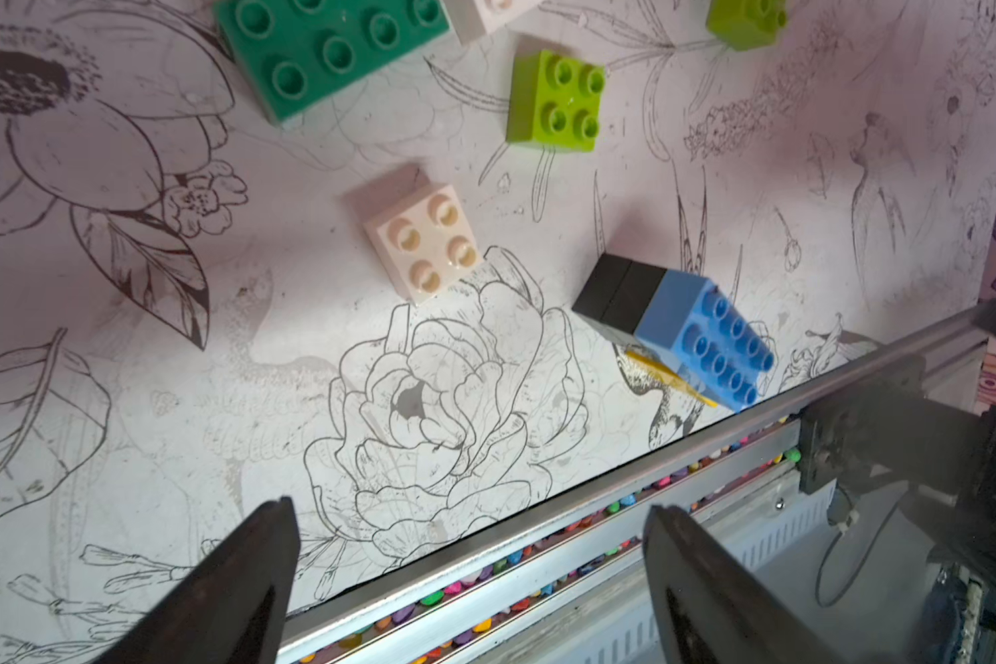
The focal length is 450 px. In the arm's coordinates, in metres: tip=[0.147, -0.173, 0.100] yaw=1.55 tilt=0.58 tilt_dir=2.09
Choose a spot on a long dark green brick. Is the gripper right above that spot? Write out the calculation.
Long dark green brick: pixel (334, 19)
Going straight down, the gripper lands at: (359, 372)
Offset right in the image ≈ -0.007 m
Offset up in the image ≈ 0.112 m
Image right, in the arm's axes = (cos(yaw), sin(yaw)) = (cos(1.55), sin(1.55)) = (0.021, 1.000)
Image up, in the arm's axes = (-sin(yaw), cos(yaw)) = (-1.000, 0.021)
Move = offset right * image right + offset up * image up = -0.007 * (0.021, 1.000) + 0.112 * (-1.000, 0.021) = (-0.112, -0.005) m
Target = tip + move = (0.147, -0.173) + (-0.112, -0.005) = (0.035, -0.178) m
Distance to move = sqrt((-0.112)^2 + (-0.005)^2) = 0.112 m
Lined up (within 0.02 m)? 0.112 >= 0.02, so no
